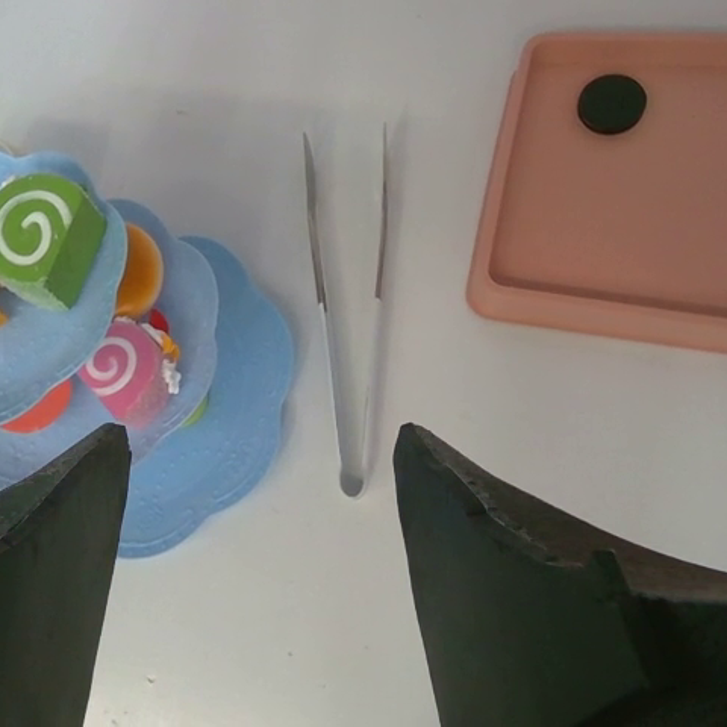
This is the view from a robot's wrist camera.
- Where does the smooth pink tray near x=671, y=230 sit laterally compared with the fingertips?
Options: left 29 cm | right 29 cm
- right 29 cm
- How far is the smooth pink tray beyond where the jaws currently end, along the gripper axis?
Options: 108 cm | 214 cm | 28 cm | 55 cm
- 28 cm
